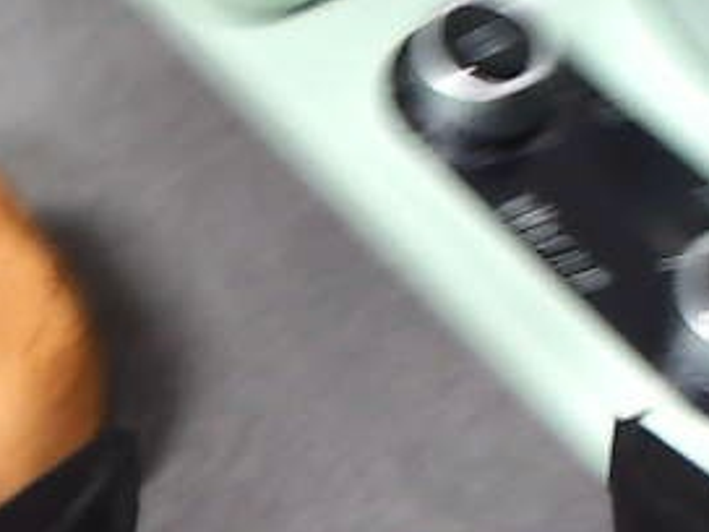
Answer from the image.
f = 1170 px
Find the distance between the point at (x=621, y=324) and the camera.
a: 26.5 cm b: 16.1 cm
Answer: a
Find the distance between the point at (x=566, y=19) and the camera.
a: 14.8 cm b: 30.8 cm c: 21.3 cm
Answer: b
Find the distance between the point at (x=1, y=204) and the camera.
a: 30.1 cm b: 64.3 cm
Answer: a
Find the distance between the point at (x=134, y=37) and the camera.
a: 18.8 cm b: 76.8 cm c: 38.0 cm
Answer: c
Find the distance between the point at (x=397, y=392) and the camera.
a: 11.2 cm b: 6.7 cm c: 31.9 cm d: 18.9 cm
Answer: c
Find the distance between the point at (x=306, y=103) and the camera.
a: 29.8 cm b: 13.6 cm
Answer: a
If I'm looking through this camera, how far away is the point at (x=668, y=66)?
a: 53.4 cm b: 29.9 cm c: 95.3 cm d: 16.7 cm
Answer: b
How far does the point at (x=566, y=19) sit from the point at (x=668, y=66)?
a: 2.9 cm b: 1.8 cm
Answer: a
